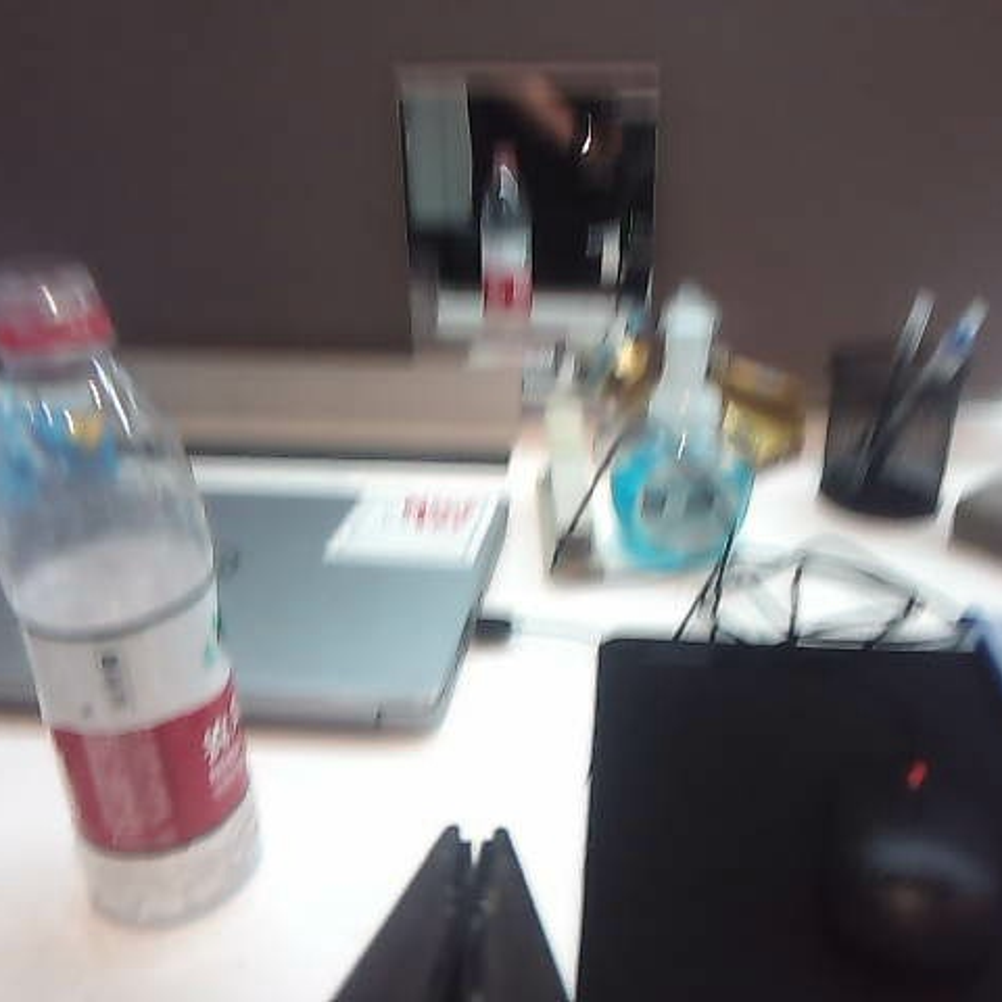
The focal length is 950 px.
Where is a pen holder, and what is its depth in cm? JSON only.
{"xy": [881, 464], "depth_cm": 63.6}
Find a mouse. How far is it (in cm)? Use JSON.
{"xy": [915, 875], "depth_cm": 33.0}
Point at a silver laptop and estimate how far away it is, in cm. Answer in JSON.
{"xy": [349, 610], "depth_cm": 50.5}
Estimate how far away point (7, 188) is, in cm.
78.8
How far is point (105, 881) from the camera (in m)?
0.34
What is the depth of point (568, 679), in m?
0.48
